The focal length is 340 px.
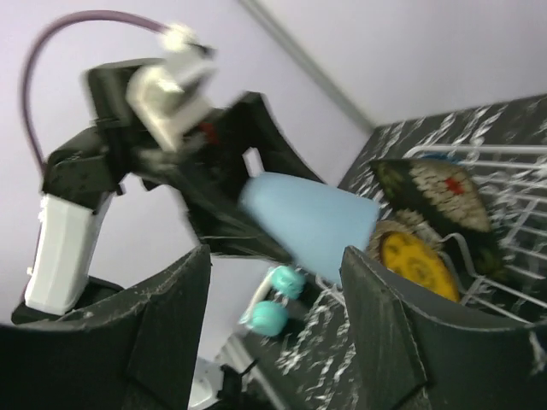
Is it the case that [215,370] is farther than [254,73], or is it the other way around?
[254,73]

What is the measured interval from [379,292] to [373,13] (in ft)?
2.441

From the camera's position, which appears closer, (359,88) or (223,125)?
(223,125)

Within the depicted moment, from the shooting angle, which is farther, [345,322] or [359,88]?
[359,88]

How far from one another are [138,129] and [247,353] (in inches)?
26.51

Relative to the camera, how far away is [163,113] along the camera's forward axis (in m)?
0.251

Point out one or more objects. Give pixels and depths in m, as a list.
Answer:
- cup (312, 220): 0.252 m

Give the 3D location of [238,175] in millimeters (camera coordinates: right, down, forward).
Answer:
(-36, -31, 317)

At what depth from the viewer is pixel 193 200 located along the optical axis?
259mm

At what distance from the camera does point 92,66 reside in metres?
0.742

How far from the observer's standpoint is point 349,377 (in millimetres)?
559

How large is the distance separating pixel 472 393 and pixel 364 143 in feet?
3.385

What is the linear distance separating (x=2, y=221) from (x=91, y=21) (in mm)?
477

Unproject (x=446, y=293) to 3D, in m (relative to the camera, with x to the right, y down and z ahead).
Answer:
(0.225, 0.112, 0.440)

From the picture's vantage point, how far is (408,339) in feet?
0.234

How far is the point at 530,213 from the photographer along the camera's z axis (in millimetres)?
490

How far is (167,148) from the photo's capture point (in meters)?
0.260

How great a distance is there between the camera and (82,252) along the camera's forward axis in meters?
0.384
